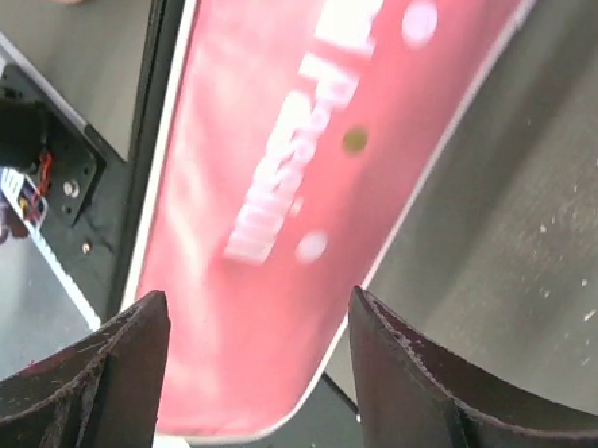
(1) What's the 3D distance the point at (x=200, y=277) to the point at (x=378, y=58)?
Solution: approx. 8.8 cm
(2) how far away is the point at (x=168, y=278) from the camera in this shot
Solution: approx. 16.9 cm
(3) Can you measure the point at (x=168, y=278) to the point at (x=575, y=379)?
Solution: approx. 18.0 cm
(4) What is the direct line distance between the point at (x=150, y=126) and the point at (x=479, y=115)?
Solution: approx. 16.7 cm
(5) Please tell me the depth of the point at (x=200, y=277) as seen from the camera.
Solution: approx. 17.2 cm
